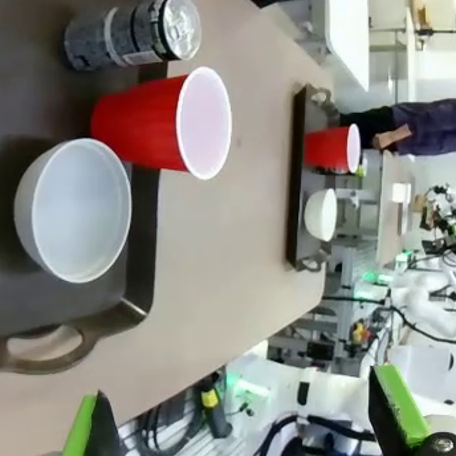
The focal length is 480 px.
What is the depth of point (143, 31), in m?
0.339
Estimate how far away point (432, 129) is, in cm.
229.9
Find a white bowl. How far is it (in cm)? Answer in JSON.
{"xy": [72, 196], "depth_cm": 40.9}
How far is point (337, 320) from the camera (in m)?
2.563
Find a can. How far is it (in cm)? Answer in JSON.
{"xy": [155, 31], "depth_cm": 33.5}
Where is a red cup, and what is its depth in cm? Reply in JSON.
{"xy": [166, 123], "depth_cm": 37.5}
